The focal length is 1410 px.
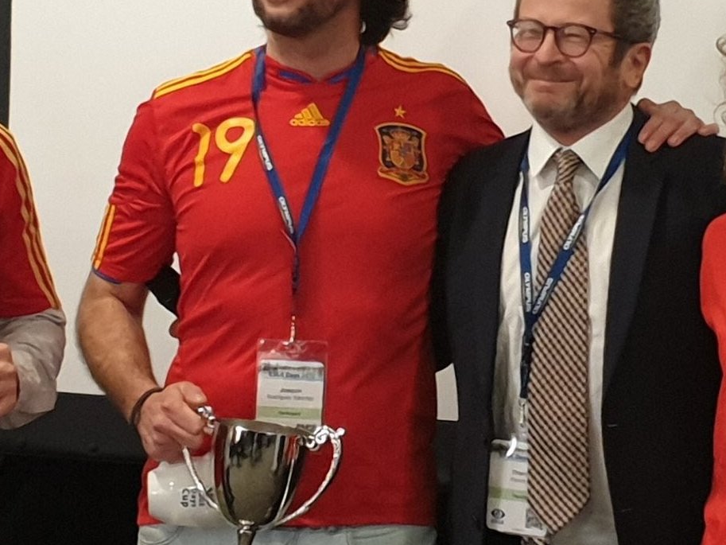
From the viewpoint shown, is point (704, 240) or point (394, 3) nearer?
point (704, 240)

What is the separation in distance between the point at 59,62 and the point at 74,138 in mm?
184

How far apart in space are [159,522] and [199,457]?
18cm

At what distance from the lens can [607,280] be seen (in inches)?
90.1

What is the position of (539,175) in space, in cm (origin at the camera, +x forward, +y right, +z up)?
(240, 30, 17)

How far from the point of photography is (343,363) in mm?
2399

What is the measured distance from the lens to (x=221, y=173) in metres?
2.52

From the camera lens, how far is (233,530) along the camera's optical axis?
2416mm

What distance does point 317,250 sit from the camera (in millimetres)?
2440

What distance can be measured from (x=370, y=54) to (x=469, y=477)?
826mm

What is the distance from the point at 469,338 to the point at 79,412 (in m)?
1.33

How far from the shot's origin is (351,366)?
94.4 inches

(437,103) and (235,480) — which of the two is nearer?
(235,480)

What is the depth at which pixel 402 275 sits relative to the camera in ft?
8.07

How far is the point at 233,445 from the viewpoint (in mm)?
2206

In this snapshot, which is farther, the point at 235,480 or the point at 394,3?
the point at 394,3

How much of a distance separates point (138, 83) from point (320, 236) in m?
1.06

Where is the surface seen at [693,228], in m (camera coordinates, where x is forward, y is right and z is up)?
(2.33, 0.55, 0.07)

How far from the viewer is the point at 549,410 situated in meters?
2.22

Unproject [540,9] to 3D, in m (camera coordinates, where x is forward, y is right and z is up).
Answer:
(2.37, 0.30, 0.44)

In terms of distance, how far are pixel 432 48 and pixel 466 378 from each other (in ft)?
3.14
